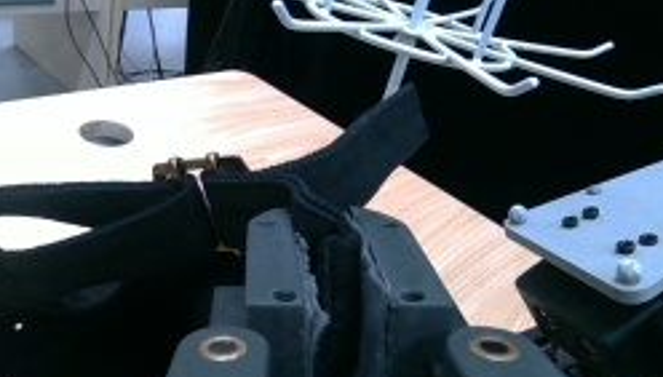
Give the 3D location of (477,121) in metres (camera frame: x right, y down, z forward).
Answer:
(0.288, -0.133, 1.223)

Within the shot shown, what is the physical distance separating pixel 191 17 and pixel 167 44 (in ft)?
1.332

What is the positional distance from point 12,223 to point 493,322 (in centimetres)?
35.4

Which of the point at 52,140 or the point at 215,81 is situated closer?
the point at 52,140

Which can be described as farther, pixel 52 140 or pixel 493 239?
pixel 493 239

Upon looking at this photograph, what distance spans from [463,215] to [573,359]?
0.372m

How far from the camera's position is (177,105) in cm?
60.0

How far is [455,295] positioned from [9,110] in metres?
0.417

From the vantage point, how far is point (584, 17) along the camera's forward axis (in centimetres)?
109.2

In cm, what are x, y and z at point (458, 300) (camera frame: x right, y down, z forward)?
(9.5, 8.6, 45.1)

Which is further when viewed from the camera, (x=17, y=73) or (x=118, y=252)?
(x=17, y=73)

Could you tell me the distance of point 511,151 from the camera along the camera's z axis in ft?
3.921

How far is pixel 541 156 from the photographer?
3.825ft

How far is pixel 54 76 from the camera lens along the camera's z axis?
1825 mm

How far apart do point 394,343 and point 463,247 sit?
1.497ft

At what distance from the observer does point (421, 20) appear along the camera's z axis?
27.4cm

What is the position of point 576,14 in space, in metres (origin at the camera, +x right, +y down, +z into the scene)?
(0.425, -0.304, 1.098)

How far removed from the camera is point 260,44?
1514 mm

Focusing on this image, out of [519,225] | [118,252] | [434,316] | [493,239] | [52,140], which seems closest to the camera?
[434,316]

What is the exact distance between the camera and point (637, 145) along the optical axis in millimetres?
1076

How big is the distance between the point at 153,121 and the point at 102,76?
1.270 meters

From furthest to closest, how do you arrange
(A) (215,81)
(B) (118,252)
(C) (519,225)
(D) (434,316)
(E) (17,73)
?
(E) (17,73) > (A) (215,81) > (C) (519,225) > (B) (118,252) > (D) (434,316)

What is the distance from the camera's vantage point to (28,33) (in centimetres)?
187.2
